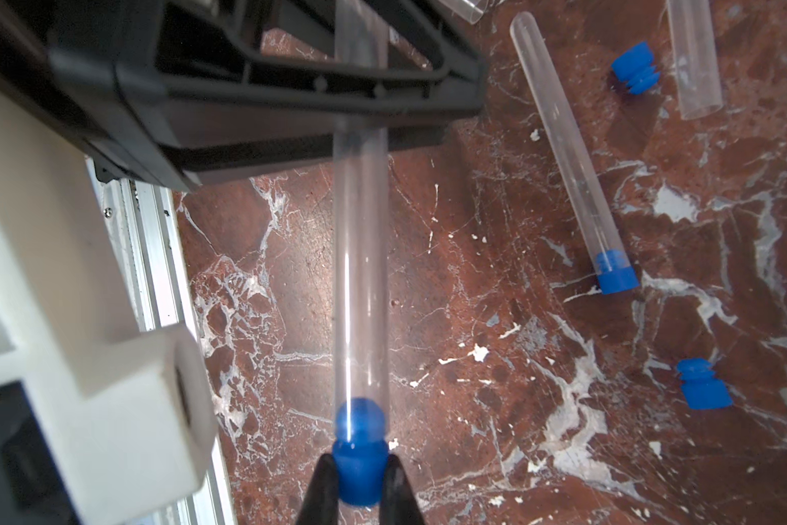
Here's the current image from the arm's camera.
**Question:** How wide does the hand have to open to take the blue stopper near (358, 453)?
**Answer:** 14 millimetres

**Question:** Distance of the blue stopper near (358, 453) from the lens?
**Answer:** 86 millimetres

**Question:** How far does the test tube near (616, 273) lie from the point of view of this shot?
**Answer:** 177 millimetres

